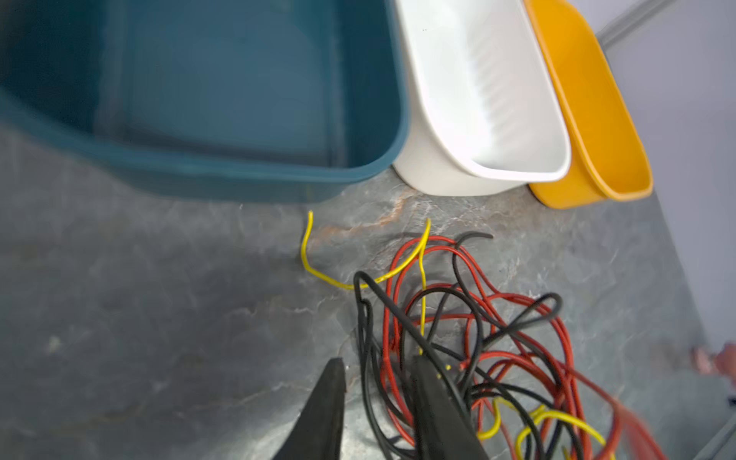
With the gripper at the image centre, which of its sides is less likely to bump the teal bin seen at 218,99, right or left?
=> right
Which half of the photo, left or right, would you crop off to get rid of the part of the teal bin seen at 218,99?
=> left
